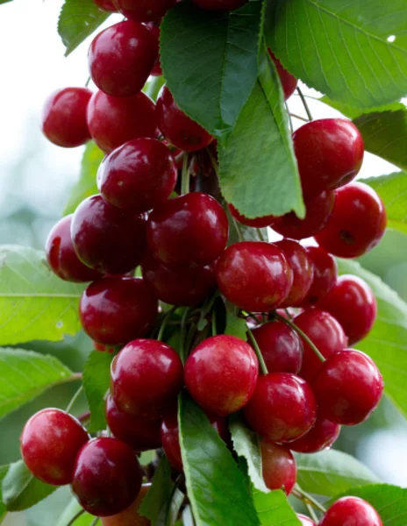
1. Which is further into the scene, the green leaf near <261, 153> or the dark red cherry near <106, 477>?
The dark red cherry is the farther one.
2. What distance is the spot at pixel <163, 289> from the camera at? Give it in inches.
It's about 12.0 inches away.
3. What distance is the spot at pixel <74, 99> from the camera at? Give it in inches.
14.0 inches from the camera.
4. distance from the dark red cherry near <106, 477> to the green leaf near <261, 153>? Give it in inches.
Roughly 4.5 inches.
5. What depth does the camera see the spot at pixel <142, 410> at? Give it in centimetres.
The spot at pixel <142, 410> sits about 28.5 centimetres away.
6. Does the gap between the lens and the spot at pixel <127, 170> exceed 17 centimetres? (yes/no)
yes
